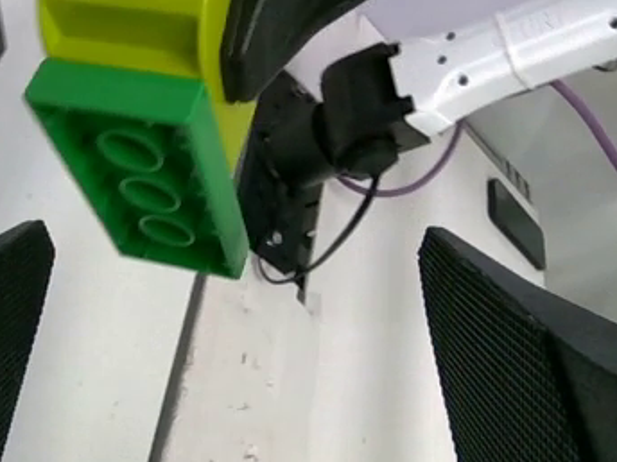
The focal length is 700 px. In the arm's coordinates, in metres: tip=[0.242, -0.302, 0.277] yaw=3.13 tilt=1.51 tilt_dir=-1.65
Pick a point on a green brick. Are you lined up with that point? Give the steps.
Green brick: at (137, 136)
Spot straight below the gripper: (229, 238)
Offset right in the picture ≈ -0.035 m
Offset up in the picture ≈ 0.001 m
Picture right, in the arm's axes = (cos(yaw), sin(yaw)) = (cos(3.13), sin(3.13)) = (-1.000, 0.012)
Picture up, in the arm's axes = (-sin(yaw), cos(yaw)) = (-0.012, -1.000)
Move = offset right × picture right + offset up × picture up = -0.035 × (-1.000, 0.012) + 0.001 × (-0.012, -1.000) = (0.035, -0.001) m
Target = tip + move = (0.242, -0.302) + (0.035, -0.001) = (0.277, -0.303) m
Distance to move = √(0.035² + (-0.001)²) = 0.035 m
Lined up (within 0.02 m)? 0.035 ≥ 0.02, so no
